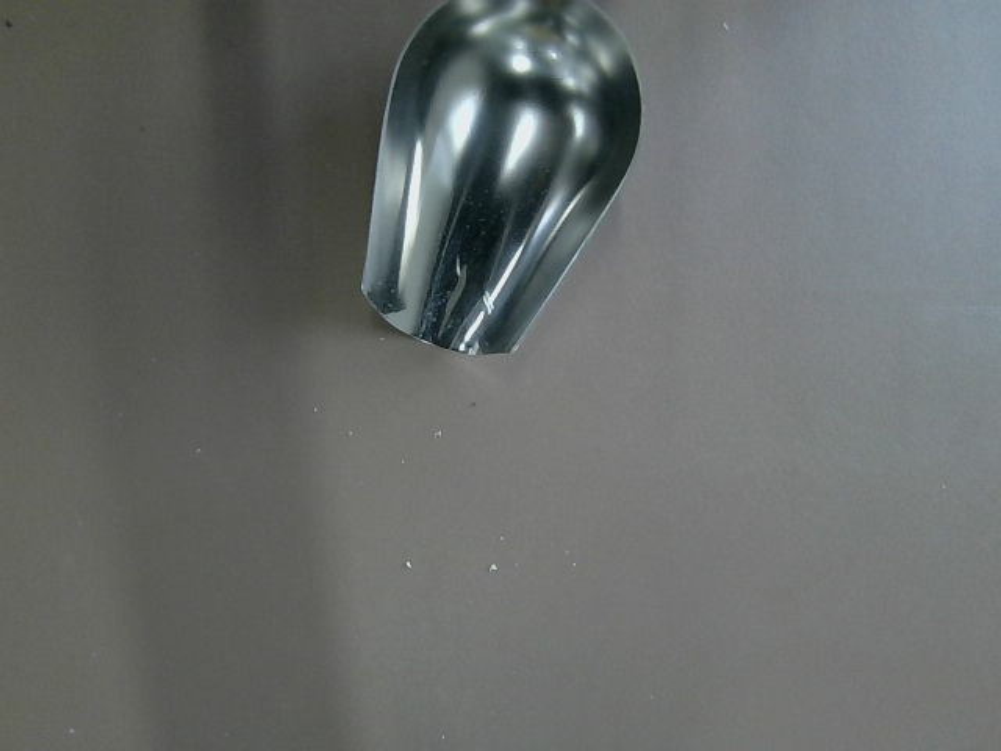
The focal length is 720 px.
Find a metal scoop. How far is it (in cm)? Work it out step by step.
Position in the image: (501, 174)
Opposite edges: (378, 158), (620, 189)
Size in pixels = sqrt((620 - 378)^2 + (189 - 158)^2) = 244 px
True size: about 9.6 cm
Distance = focal length * true size / size in pixels = 720 * 9.6 / 244 = 28.3 cm
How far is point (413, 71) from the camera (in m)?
0.273
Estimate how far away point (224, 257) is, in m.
0.309
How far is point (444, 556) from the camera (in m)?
0.332
